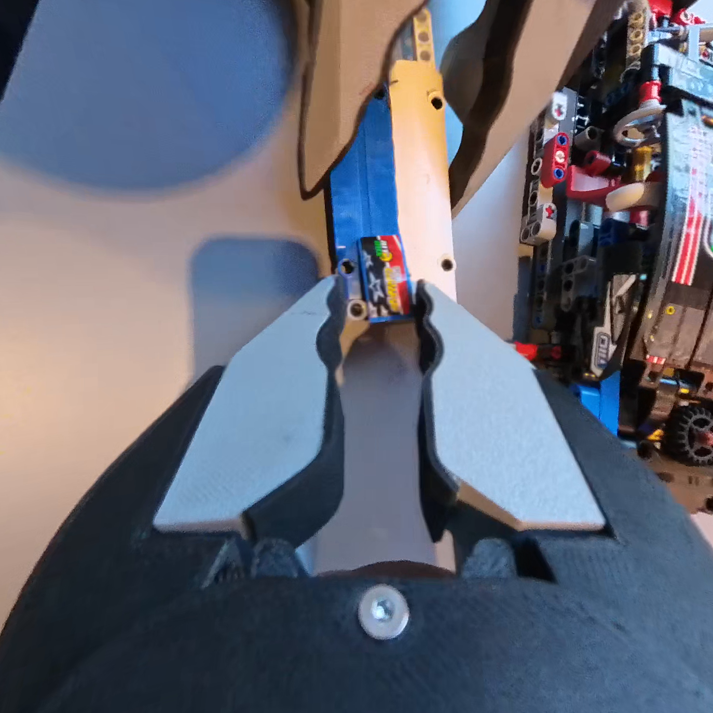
How much distance lies between point <248, 524> and point <380, 382>, point to point?
A. 2 cm
B. 11 cm
C. 3 cm
D. 6 cm
Answer: B
From the camera, how far is point <380, 382>?
A. 18 cm
B. 12 cm
Answer: A
Estimate the real-world distance between point <277, 20> and point <621, 306>.
A. 9 cm
B. 5 cm
C. 18 cm
Answer: C
Given point <125, 24> and point <621, 306>, return the one closer to the camera.
A. point <621, 306>
B. point <125, 24>
Answer: A
Tell me how far into the scene point <122, 140> sits, measured from the camera.
A. 8 cm
B. 16 cm
C. 30 cm
D. 4 cm
Answer: B
Does point <257, 423> lie beyond 20 cm of the camera?
A. No
B. Yes
Answer: A
Is it more than 4 cm from the camera to point <248, 524>?
A. Yes
B. No
Answer: A
Depth to point <277, 20>, please.
A. 17 cm
B. 10 cm
Answer: A
